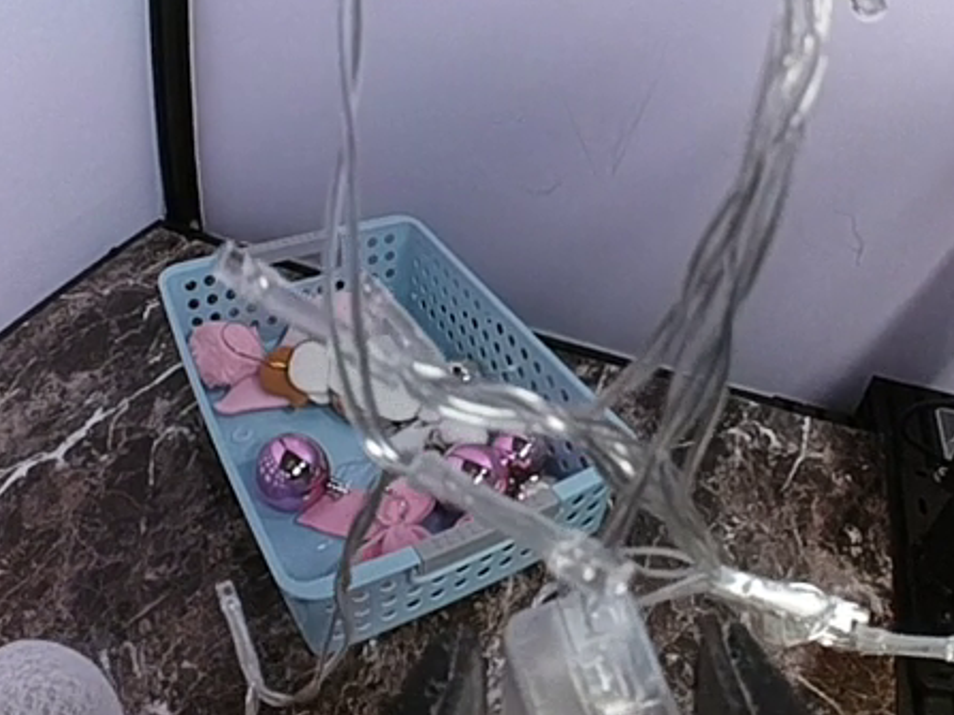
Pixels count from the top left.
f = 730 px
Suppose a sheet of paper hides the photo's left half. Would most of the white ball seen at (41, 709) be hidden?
yes
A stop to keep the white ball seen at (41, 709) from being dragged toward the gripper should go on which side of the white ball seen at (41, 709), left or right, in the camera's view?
right
